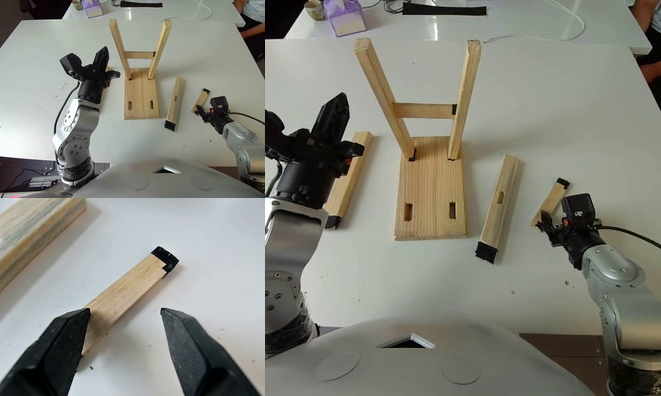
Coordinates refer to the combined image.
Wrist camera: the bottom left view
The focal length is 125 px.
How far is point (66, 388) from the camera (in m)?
0.07
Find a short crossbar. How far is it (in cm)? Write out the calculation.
Position in the image: (124, 291)
Edge pixels: (109, 286), (130, 308)
Size in the image = sqrt((130 - 109)^2 + (308 - 286)^2) = 30 px
Real size: about 2.7 cm
Depth = focal length * real size / size in the image = 125 * 2.7 / 30 = 11.2 cm
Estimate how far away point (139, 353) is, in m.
0.10
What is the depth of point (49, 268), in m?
0.12
